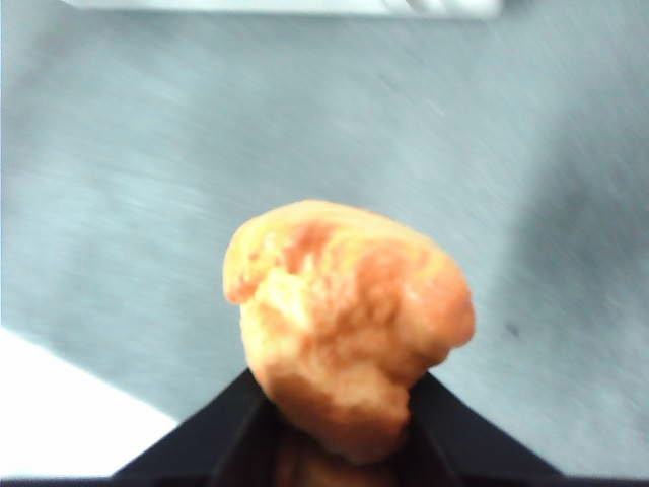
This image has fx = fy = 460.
The Euclidean distance from the golden-orange bread at <345, 316> to pixel <336, 336> measures 0.4 centimetres.
The Euclidean distance from pixel <414, 263> to pixel <436, 84> measures 22.5 centimetres.
The Euclidean distance from pixel <233, 369> to pixel <154, 329> measures 7.7 centimetres.
The Euclidean distance from pixel <154, 406> to pixel <1, 320> measures 19.7 centimetres.
The range from the camera to pixel <154, 406> is 33.1 centimetres.
The camera is separated from the golden-orange bread at <345, 316> by 7.8 centimetres.
The distance from the camera to pixel <154, 329> comes out to 34.2 centimetres.
Of pixel <436, 84> and pixel <336, 336>, the one in front from the camera's view is pixel <336, 336>.
